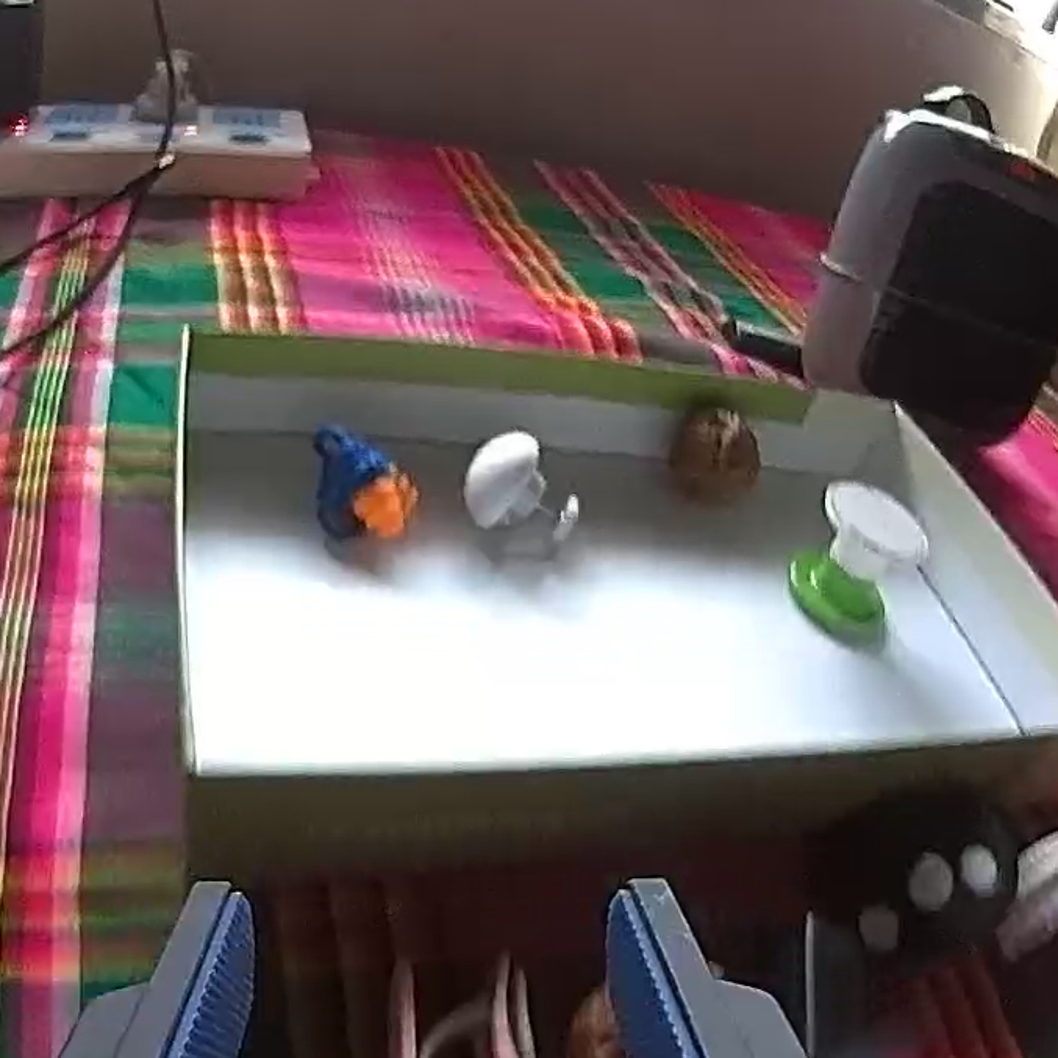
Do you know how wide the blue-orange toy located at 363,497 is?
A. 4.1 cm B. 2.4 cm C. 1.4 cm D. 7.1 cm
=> B.
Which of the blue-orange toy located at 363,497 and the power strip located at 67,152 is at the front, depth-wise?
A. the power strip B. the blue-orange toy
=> B.
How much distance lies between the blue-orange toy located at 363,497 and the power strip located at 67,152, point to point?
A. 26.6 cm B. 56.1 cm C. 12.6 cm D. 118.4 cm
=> A.
